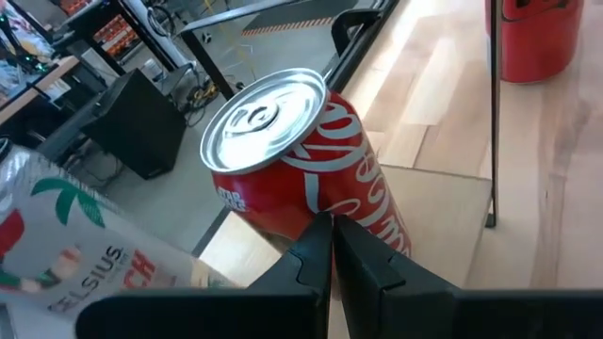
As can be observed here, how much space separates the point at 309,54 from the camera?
2338mm

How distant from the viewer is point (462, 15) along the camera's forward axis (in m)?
0.387

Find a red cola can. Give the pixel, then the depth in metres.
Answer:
(301, 165), 0.101 metres

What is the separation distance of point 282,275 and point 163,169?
7.468 ft

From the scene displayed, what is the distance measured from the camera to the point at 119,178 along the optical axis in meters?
2.422

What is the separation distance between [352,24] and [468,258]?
0.394 meters

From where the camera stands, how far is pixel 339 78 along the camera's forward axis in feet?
1.304

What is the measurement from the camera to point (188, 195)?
186.0cm

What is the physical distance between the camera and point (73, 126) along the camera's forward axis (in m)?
1.976

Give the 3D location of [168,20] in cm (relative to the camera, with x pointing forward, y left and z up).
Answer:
(298.0, 134.0, 149.8)

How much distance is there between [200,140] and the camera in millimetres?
2226

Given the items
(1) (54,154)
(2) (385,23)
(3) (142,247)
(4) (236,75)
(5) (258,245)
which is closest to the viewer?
(3) (142,247)

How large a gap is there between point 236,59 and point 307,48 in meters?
0.850

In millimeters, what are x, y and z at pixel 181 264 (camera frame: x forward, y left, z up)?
(185, 75, -56)

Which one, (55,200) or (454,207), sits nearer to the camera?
(55,200)

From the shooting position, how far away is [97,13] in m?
2.421

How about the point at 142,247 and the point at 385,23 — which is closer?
the point at 142,247

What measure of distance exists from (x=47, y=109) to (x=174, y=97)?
97.4cm
